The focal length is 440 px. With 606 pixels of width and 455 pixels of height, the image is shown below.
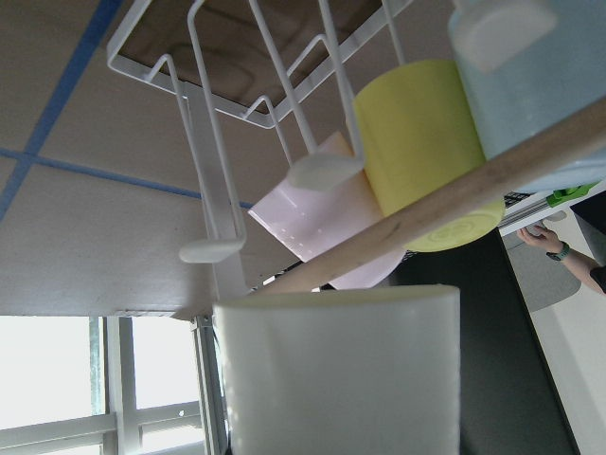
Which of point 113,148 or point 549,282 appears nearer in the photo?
point 113,148

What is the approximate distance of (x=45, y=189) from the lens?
0.38 meters

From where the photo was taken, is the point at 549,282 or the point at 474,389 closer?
the point at 474,389

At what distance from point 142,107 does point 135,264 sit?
0.990 feet

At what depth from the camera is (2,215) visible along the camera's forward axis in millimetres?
406

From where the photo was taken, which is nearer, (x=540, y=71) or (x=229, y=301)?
(x=229, y=301)

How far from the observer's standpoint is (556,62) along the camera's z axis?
0.556 ft

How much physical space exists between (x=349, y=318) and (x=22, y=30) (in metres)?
0.26

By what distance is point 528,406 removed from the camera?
0.50 meters

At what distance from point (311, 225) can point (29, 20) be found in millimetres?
194

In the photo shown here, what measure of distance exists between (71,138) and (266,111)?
151mm

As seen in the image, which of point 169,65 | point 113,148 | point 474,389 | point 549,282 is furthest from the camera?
point 549,282

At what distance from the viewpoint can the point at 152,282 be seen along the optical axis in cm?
63.8

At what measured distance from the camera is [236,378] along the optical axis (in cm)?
10.3

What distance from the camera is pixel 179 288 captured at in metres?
0.69

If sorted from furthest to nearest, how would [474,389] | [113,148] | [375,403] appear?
[474,389] > [113,148] > [375,403]

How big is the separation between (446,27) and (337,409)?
0.30 meters

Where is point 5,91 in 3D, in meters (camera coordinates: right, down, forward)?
(-0.193, -0.087, 0.281)

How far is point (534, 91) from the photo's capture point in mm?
174

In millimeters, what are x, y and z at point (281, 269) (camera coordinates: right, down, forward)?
(-36, 71, 710)

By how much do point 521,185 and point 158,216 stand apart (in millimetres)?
396

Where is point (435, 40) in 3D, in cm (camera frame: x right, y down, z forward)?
(9.6, -13.7, 32.2)

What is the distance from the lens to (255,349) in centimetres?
9.8
